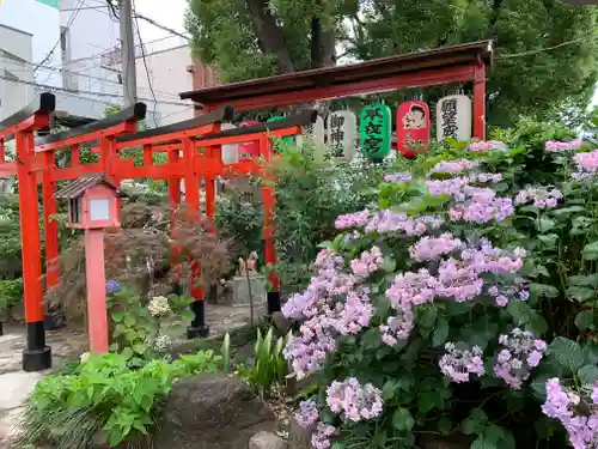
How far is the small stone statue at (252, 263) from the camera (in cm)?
678.9
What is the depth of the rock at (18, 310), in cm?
866.4
